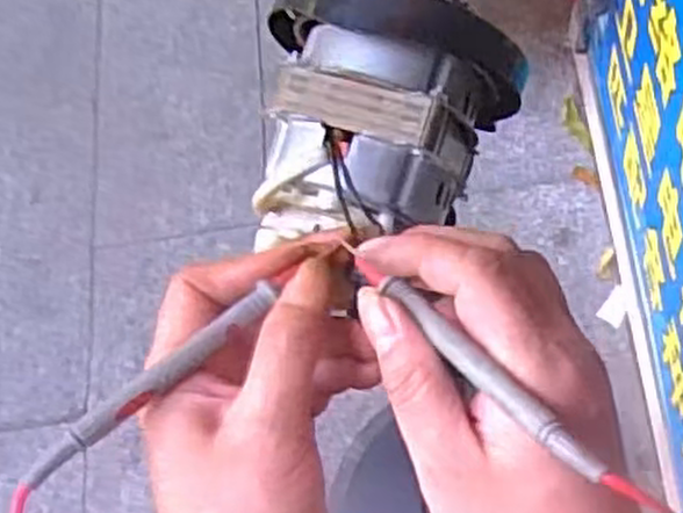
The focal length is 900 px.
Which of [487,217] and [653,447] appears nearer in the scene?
[653,447]

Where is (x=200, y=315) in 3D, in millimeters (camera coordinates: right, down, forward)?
(-53, 23, 356)

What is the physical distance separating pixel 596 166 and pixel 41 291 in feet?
3.240

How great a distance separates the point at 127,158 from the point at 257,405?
4.733ft

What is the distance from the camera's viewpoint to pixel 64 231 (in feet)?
5.521

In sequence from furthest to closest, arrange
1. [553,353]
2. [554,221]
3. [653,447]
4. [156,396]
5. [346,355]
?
[554,221] > [653,447] > [346,355] > [156,396] > [553,353]

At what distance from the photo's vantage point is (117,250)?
1.617 meters

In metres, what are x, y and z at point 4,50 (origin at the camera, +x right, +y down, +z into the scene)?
(-0.667, -0.410, 1.931)

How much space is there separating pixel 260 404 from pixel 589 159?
1.366 meters

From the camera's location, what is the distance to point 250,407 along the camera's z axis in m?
0.330

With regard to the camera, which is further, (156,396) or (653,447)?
(653,447)

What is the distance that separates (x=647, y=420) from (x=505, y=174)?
0.518m

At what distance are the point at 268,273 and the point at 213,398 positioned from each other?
53 mm

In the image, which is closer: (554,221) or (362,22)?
(362,22)

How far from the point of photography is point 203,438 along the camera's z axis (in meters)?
0.329

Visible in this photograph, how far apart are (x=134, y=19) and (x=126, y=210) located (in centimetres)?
46.6

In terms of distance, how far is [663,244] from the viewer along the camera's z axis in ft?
3.559

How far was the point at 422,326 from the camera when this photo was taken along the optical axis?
12.30 inches

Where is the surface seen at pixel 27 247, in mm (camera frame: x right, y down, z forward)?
(-550, -13, 1686)

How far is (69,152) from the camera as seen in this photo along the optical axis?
175.9cm

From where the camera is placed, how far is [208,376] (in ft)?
1.129

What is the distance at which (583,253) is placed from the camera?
1527 millimetres

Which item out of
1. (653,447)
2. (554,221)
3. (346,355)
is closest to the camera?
(346,355)
